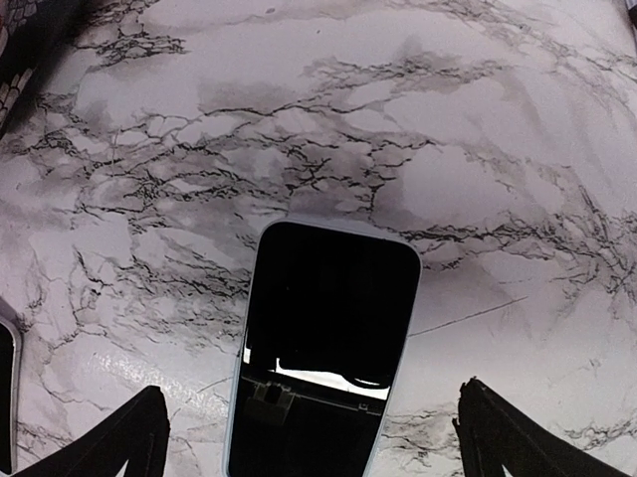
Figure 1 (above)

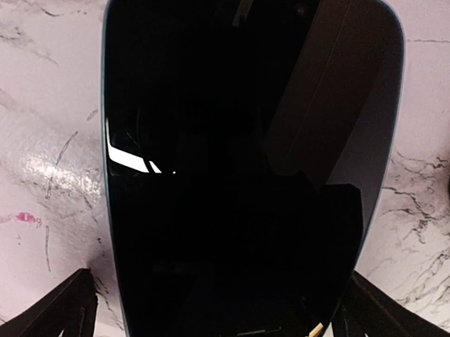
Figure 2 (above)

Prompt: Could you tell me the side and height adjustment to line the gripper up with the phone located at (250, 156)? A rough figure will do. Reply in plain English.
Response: 1cm to the right and 5cm up, roughly.

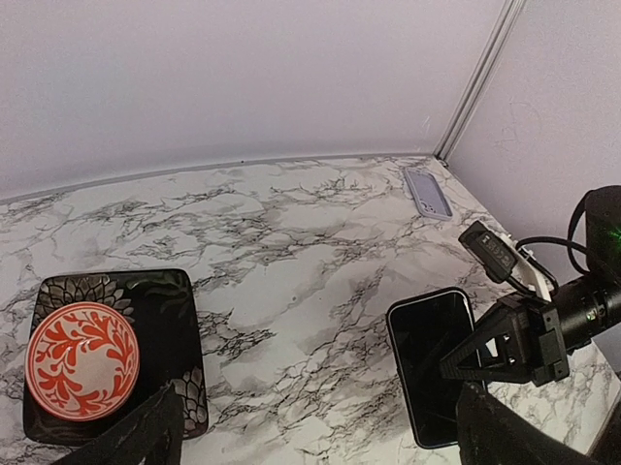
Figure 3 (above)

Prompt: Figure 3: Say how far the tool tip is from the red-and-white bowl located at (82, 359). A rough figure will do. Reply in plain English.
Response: It measures 29cm.

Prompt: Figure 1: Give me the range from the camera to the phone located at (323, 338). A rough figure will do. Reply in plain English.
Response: The depth is 14cm.

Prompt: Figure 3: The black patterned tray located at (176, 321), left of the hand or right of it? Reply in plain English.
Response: My answer: left.

